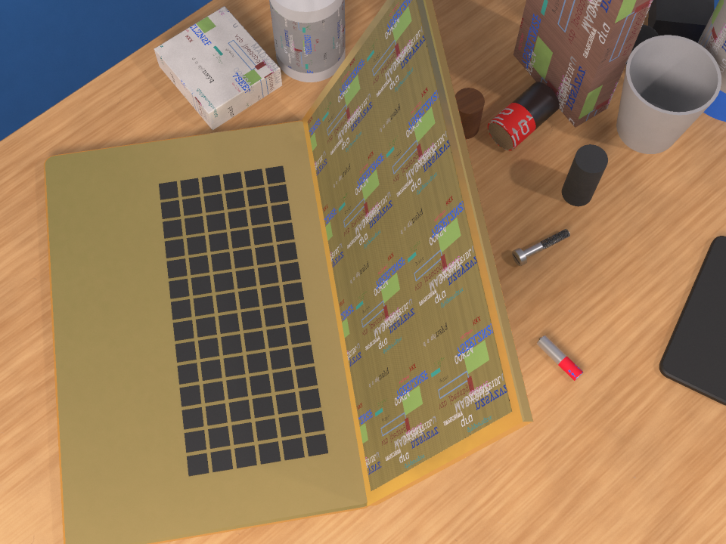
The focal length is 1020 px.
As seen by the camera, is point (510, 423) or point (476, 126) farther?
point (476, 126)

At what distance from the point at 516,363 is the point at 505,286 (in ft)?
0.816

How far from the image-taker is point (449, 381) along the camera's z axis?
0.693 meters

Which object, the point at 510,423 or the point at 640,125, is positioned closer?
the point at 510,423

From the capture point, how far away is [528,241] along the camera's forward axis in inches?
35.25

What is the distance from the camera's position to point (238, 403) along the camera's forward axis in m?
0.823

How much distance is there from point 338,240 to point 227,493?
0.225m

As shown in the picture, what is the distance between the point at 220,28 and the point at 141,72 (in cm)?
8.7

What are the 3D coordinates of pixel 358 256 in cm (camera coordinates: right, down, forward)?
(-0.3, -1.2, 81.9)

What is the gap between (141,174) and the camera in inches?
35.64

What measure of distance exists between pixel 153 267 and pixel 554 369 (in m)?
0.350

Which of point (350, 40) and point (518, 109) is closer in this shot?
point (518, 109)

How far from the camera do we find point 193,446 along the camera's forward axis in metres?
0.808

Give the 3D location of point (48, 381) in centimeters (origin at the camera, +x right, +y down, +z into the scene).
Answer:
(-26.1, 9.0, 84.2)

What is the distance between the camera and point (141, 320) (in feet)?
2.792

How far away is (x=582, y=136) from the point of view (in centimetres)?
93.8

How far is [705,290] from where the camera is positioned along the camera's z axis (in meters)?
0.869
